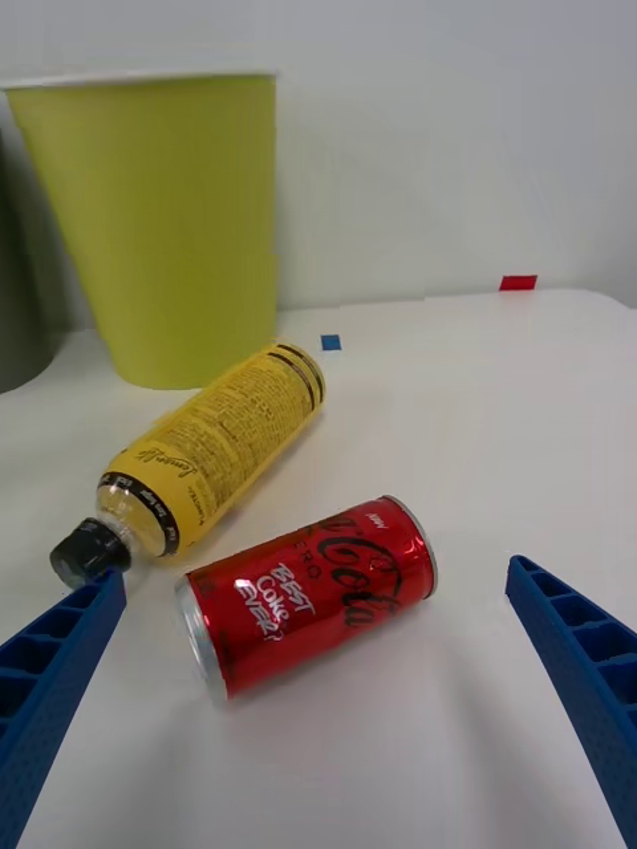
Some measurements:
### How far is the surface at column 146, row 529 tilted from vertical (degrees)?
11

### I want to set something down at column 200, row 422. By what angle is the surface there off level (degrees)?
17

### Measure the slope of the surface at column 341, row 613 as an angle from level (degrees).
74

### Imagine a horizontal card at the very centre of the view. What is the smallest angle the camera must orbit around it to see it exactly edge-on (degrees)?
33

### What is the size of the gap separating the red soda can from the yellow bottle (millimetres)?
48

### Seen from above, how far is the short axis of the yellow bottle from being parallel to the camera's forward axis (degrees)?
59

